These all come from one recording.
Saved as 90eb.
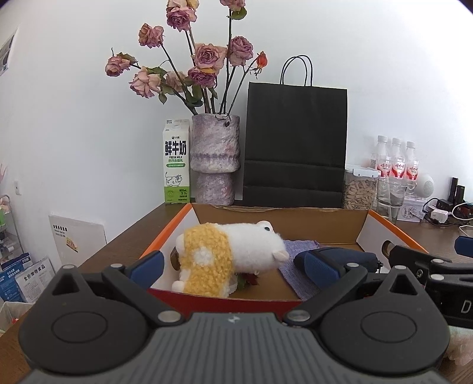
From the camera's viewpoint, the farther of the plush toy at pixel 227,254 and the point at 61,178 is the point at 61,178.
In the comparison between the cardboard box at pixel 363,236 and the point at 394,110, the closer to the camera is the cardboard box at pixel 363,236.
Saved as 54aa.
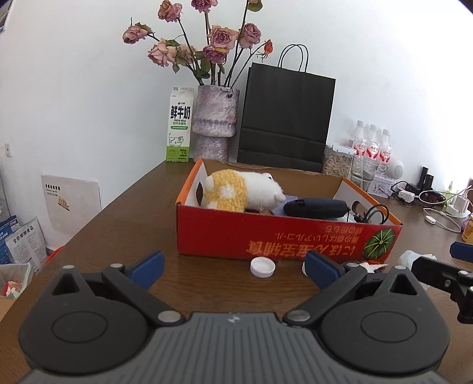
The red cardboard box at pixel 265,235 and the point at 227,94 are 458 mm apart.
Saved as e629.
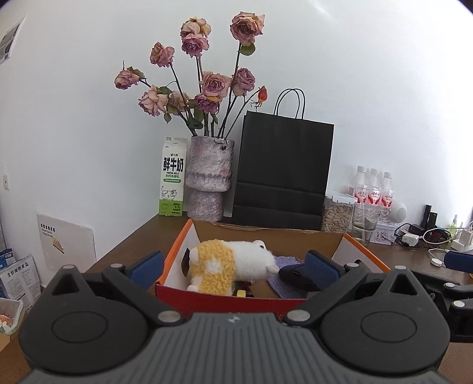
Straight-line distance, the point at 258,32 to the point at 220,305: 487 mm.
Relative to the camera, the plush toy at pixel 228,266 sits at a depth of 266 mm.
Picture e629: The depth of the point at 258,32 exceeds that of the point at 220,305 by 160 mm.
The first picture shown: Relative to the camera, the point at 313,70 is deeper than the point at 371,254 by 353 mm.
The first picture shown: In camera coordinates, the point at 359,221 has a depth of 360 mm.
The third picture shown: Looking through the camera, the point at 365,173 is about 658 mm away.
